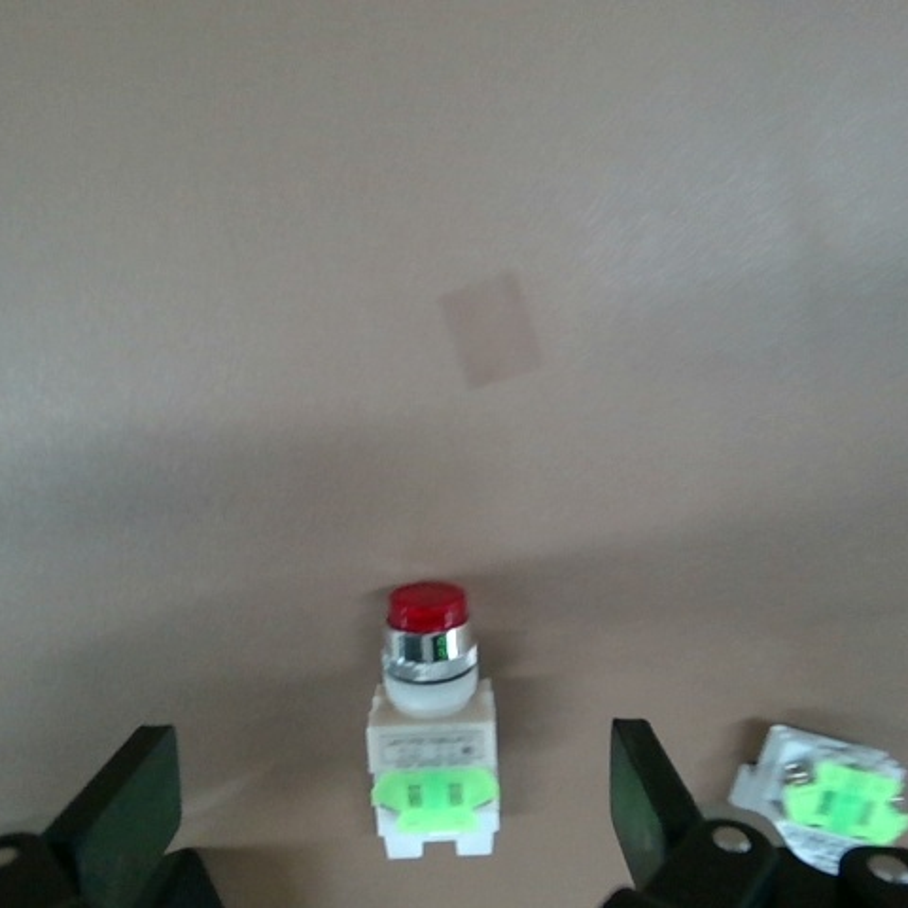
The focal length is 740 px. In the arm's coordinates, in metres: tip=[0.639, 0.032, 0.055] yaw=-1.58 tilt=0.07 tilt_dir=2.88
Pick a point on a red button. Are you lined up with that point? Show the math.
Red button: at (436, 731)
Going straight down, the gripper lands at: (410, 661)
Offset right in the picture: about 0.007 m
Offset up in the picture: about -0.021 m
Picture right, in the arm's axes = (cos(yaw), sin(yaw)) = (cos(-1.58), sin(-1.58)) = (-0.009, -1.000)
Picture up, in the arm's axes = (-sin(yaw), cos(yaw)) = (1.000, -0.009)
Move = offset right * picture right + offset up * picture up = 0.007 * (-0.009, -1.000) + (-0.021) * (1.000, -0.009) = (-0.021, -0.007) m
New position = tip + move = (0.639, 0.032) + (-0.021, -0.007) = (0.618, 0.025) m
Length of the move = sqrt((-0.021)^2 + (-0.007)^2) = 0.022 m
Lined up (within 0.02 m)? 0.022 >= 0.02, so no
